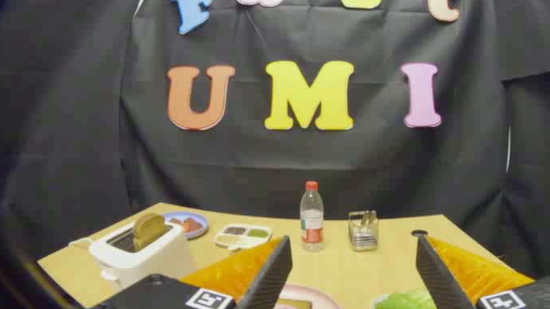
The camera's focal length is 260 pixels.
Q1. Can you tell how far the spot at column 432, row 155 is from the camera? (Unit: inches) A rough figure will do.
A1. approximately 37 inches

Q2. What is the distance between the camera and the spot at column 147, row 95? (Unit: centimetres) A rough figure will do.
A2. approximately 109 centimetres

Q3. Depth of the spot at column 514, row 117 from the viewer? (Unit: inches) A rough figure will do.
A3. approximately 29 inches

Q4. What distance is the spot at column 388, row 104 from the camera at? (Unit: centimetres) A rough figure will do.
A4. approximately 95 centimetres

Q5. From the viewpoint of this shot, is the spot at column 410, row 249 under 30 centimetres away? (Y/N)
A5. N

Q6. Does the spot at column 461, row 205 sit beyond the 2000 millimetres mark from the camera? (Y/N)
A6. N

